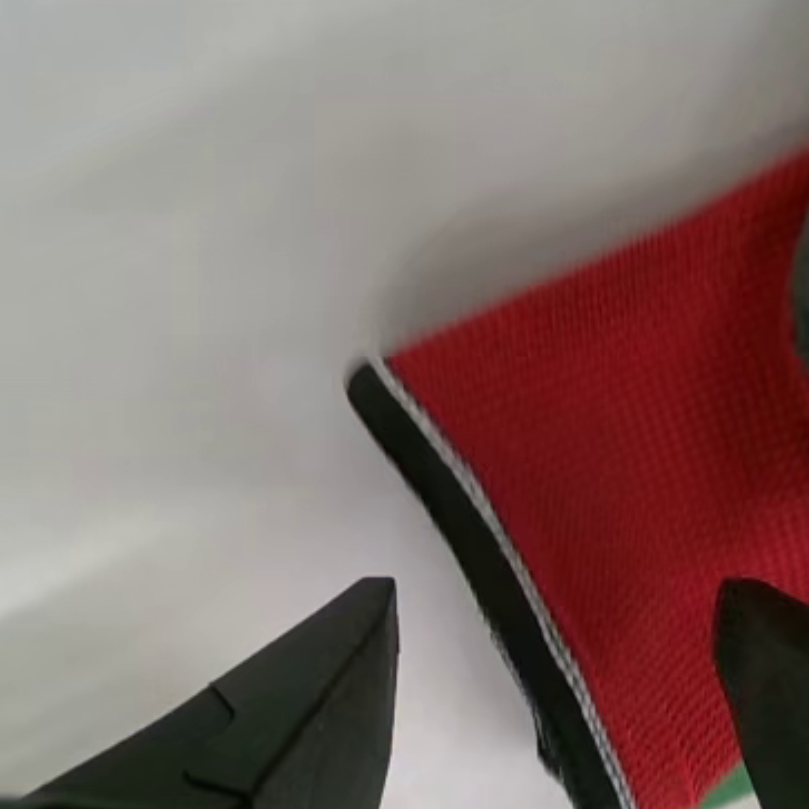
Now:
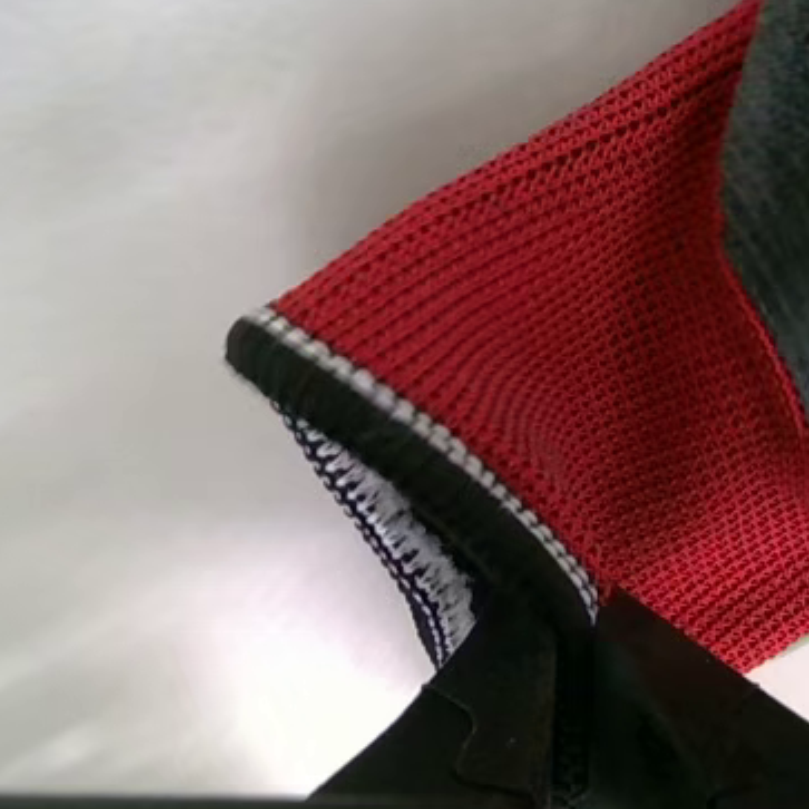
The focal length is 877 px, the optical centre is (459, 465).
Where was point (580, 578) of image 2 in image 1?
moved
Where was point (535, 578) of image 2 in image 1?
moved
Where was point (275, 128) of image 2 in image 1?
[390, 244]
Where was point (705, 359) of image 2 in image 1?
moved
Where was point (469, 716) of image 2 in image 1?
on the gripper
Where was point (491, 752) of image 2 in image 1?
on the gripper
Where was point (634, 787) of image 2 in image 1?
on the gripper
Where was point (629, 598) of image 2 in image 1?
on the gripper
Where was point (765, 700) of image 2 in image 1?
on the gripper
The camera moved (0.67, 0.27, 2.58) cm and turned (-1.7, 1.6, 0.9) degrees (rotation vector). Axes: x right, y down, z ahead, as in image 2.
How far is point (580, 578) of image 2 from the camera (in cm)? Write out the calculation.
In image 1: it moved, so can't triangulate
Depth ≈ 9.3 cm
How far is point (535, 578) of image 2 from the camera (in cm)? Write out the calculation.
In image 1: it moved, so can't triangulate
Depth ≈ 9.1 cm
